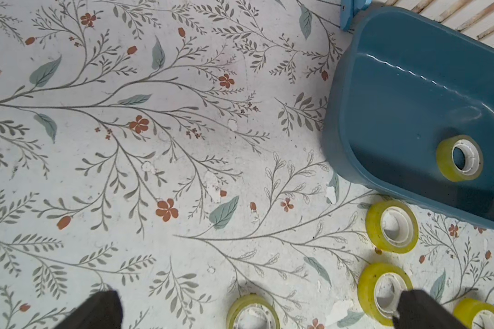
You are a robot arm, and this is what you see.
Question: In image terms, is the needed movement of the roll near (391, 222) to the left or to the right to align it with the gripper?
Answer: left

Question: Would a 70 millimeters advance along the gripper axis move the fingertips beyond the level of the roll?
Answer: no

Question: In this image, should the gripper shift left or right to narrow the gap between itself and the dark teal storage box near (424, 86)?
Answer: right

